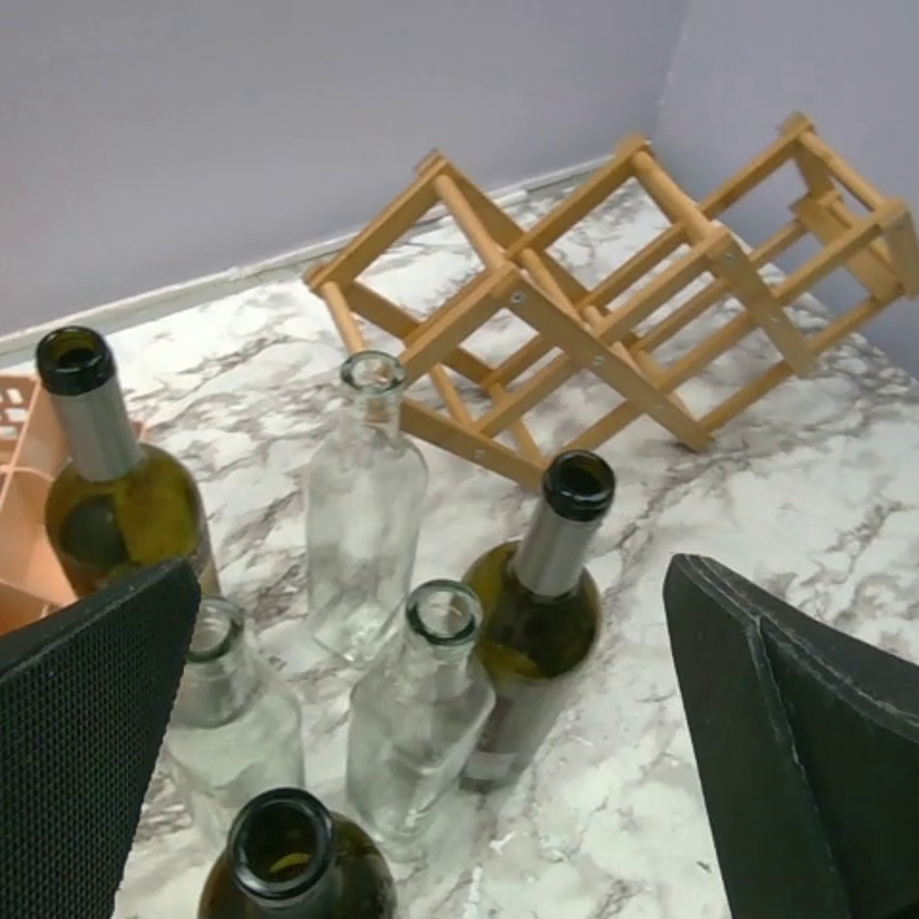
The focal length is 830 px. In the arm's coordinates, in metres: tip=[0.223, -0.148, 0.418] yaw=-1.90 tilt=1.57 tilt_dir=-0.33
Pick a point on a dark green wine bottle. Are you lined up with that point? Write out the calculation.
Dark green wine bottle: pixel (301, 870)
Where the gripper would land, going straight down: (370, 878)
Error right in the image ~ -0.022 m
Error up in the image ~ -0.021 m
Image right, in the arm's axes = (cos(yaw), sin(yaw)) = (cos(-1.90), sin(-1.90)) = (-0.323, -0.946)
Image up, in the arm's axes = (-sin(yaw), cos(yaw)) = (0.946, -0.323)
Move = error right * image right + error up * image up = -0.022 * (-0.323, -0.946) + (-0.021) * (0.946, -0.323) = (-0.013, 0.028) m
Target = tip + move = (0.223, -0.148) + (-0.013, 0.028) = (0.210, -0.120) m
Distance to move = sqrt((-0.013)**2 + 0.028**2) = 0.031 m
Lined up (within 0.02 m)? 0.031 >= 0.02, so no
